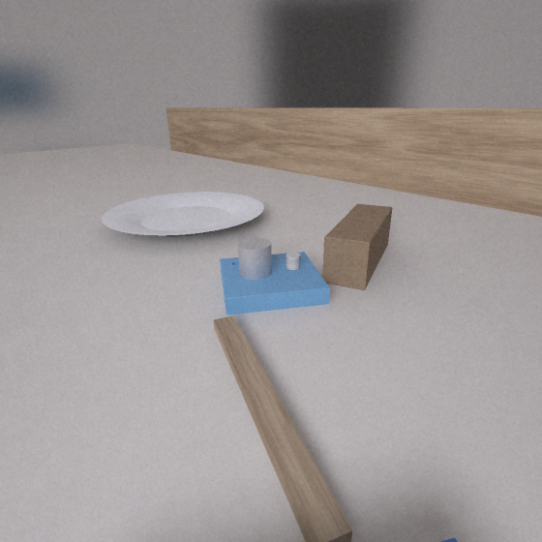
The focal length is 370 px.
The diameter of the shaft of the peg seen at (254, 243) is 2.4 centimetres.
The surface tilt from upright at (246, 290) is 89°.
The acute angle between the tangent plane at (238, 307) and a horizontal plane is 90°.
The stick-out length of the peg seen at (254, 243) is 2.4 centimetres.
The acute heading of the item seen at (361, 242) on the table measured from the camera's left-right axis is 65°.
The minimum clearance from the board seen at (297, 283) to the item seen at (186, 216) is 6.8 centimetres.
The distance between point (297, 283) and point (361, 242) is 5.4 centimetres.
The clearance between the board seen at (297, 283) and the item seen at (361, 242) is 0.5 centimetres.
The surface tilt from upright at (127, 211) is 78°.
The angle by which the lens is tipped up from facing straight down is 65°.
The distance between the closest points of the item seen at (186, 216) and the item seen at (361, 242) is 10.9 centimetres.
